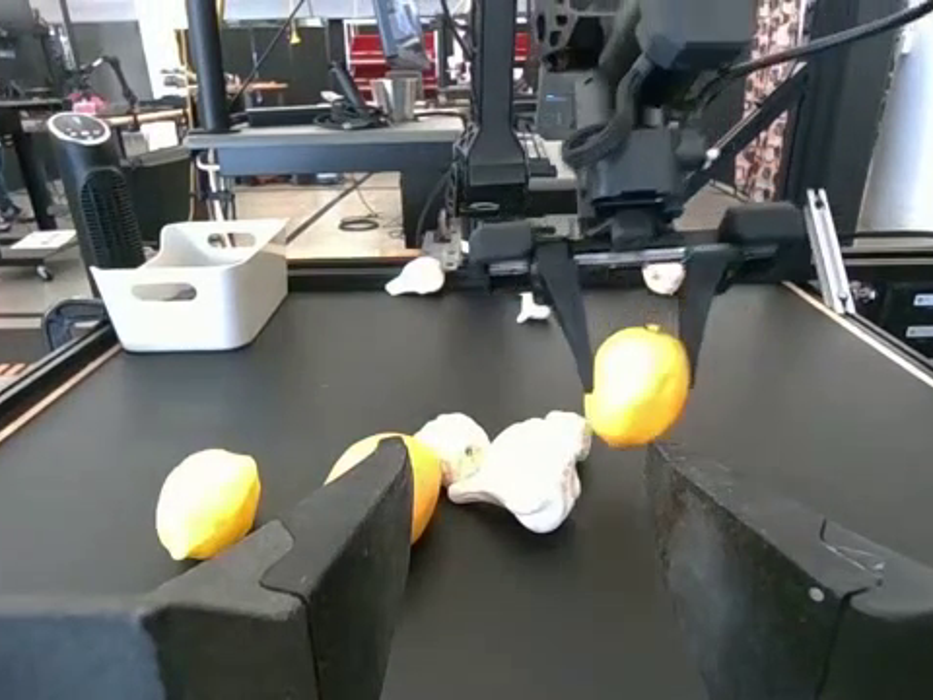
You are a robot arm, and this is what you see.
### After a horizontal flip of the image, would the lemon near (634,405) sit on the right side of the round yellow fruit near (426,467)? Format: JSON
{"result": "no"}

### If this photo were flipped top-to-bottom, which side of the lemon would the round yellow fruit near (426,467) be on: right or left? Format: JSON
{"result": "left"}

